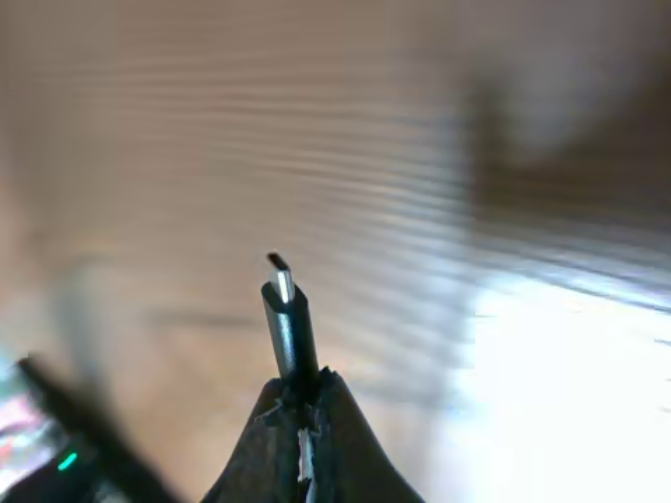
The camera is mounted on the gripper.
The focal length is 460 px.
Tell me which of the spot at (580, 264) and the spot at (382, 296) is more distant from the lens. the spot at (382, 296)
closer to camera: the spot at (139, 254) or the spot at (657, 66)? the spot at (657, 66)
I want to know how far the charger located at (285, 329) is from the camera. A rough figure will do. 3 inches
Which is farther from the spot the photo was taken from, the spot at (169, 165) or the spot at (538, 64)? the spot at (169, 165)
